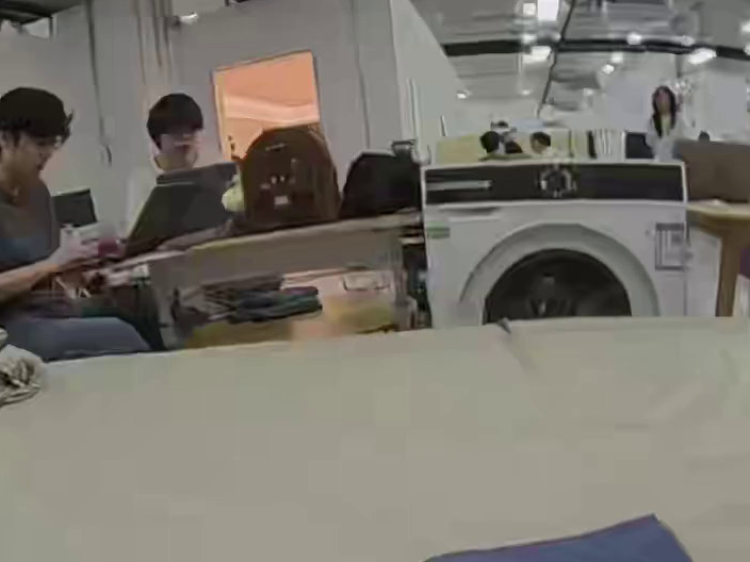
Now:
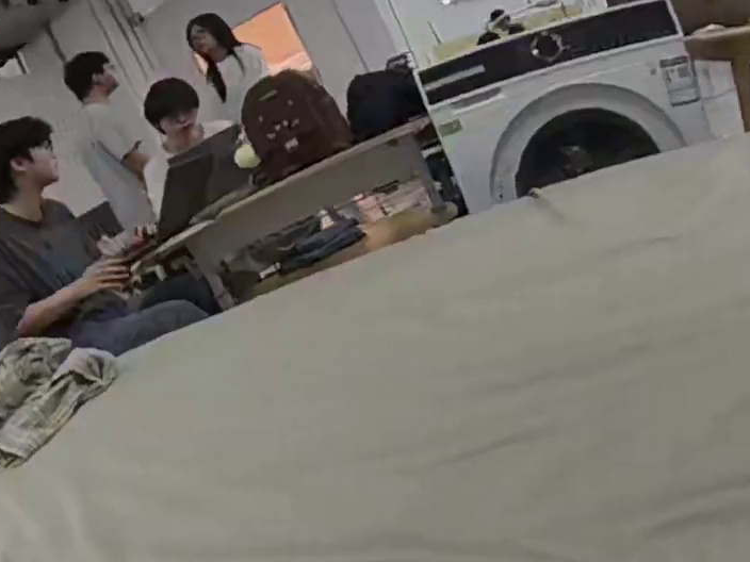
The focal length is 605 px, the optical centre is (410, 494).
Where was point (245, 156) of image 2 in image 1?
[233, 199]
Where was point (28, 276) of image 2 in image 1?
out of view
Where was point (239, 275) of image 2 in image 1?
[188, 311]
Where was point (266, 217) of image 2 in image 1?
[233, 264]
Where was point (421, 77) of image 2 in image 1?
[427, 174]
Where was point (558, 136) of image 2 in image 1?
[538, 267]
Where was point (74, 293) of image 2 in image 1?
[25, 276]
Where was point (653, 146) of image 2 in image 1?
[626, 303]
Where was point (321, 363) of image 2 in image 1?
[257, 454]
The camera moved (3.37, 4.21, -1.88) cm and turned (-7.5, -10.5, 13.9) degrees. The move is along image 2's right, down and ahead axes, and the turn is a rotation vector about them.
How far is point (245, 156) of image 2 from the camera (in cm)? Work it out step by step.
Same point in image 1: (233, 199)
Lens distortion: too large to triangulate
Depth: about 131.4 cm
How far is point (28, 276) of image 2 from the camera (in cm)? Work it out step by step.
Same point in image 1: out of view, so can't triangulate
Depth: about 144.0 cm
